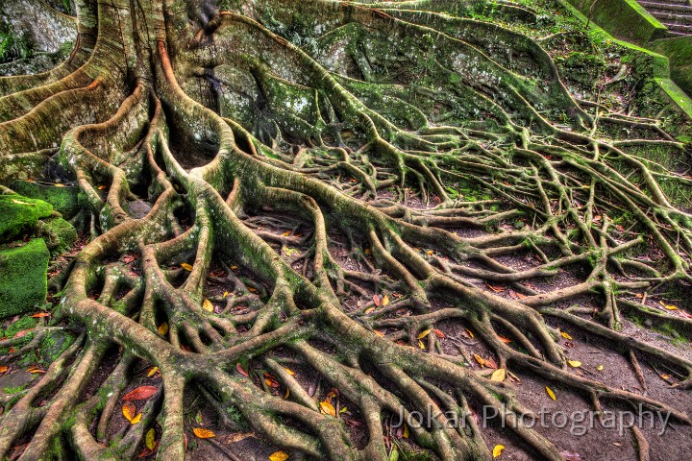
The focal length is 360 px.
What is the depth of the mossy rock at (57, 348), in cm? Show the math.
Opposite edges: (42, 362), (72, 333)
Real size ~ 31.7 cm
Apparent size = sqrt((72 - 42)**2 + (362 - 333)**2) = 42 px
Distance from the camera = focal length * real size / apparent size = 360 * 31.7 / 42 = 271.7 cm
